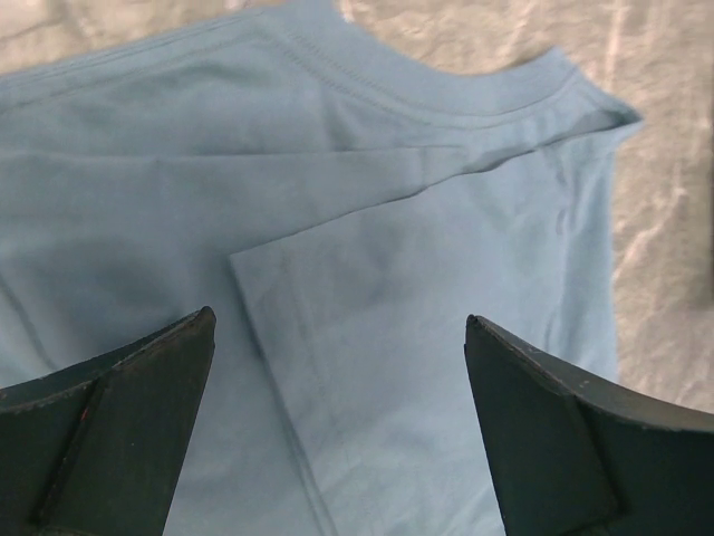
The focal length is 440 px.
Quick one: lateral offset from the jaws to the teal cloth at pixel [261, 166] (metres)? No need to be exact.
0.03m to the left
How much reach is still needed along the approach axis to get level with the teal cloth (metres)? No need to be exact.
approximately 0.06m
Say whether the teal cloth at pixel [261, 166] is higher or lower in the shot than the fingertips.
higher
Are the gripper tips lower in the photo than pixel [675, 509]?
no
